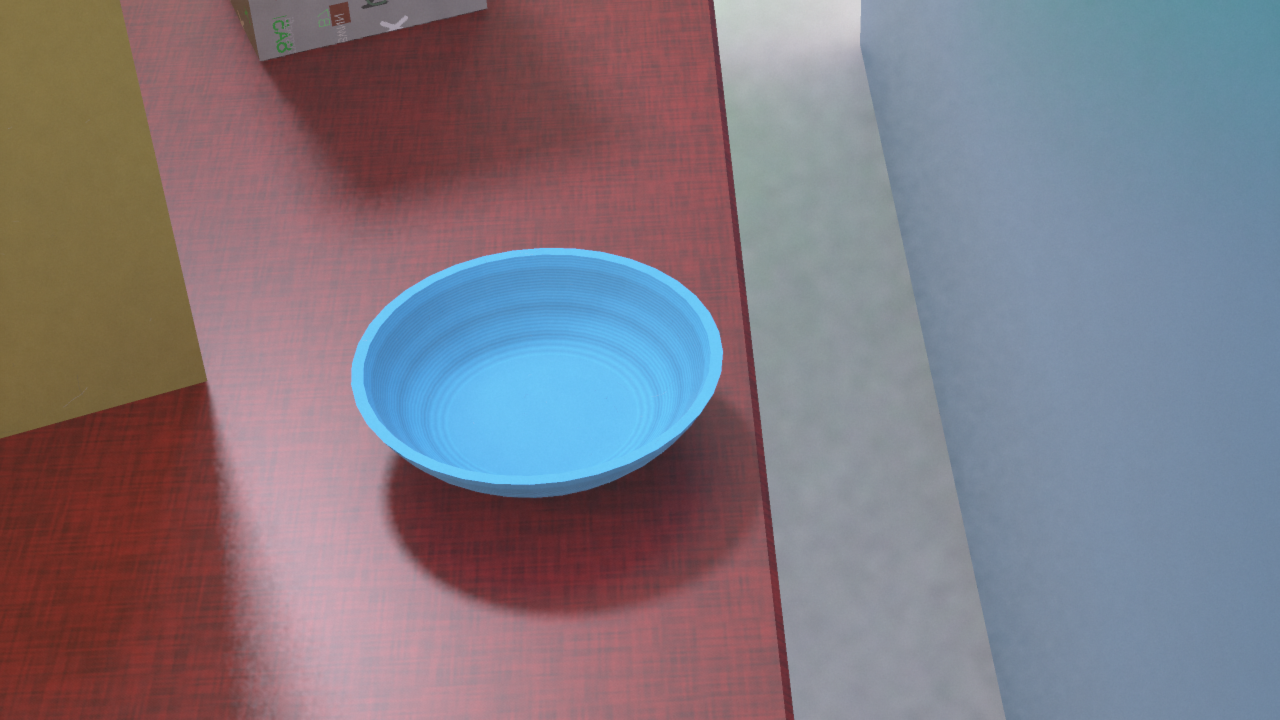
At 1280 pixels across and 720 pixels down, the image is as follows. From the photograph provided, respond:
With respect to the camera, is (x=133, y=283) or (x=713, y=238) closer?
(x=133, y=283)

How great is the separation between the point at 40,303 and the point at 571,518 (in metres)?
0.143

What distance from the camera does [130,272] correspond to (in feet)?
1.687

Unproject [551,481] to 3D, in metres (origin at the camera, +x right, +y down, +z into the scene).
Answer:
(-0.020, 0.028, 0.473)

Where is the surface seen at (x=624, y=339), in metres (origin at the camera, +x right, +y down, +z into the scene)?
(-0.004, -0.005, 0.536)

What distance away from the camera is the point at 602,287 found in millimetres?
540

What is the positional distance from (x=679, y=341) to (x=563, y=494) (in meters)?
0.060

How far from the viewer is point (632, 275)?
0.536 metres

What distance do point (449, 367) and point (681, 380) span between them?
0.062 metres

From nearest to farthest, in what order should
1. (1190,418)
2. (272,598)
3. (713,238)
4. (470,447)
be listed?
1. (272,598)
2. (470,447)
3. (713,238)
4. (1190,418)

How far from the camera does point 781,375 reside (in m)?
1.618

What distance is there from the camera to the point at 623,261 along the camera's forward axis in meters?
0.538

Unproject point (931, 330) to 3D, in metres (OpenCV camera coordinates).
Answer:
(0.227, -0.023, 1.597)

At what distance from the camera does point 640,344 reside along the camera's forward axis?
533mm

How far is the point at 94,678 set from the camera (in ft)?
1.517

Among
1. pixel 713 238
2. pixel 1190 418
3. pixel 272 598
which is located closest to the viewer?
pixel 272 598

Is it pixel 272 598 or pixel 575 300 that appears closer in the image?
pixel 272 598

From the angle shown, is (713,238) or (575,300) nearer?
(575,300)

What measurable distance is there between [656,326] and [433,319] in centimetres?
5.8

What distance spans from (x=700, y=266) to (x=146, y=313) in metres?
0.152

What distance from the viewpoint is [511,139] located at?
0.627 meters

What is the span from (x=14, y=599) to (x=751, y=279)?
1.263 m

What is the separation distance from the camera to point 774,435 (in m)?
1.563
